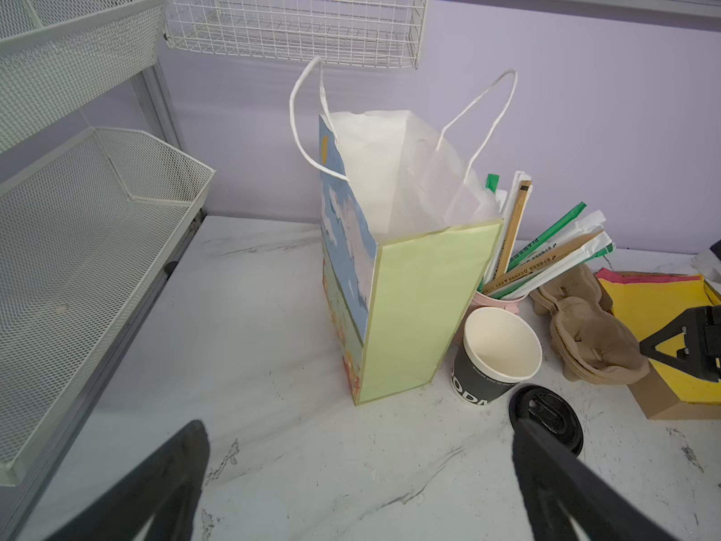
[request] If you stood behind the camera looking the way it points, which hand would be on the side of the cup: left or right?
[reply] right
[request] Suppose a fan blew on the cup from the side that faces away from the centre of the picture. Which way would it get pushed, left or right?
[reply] left
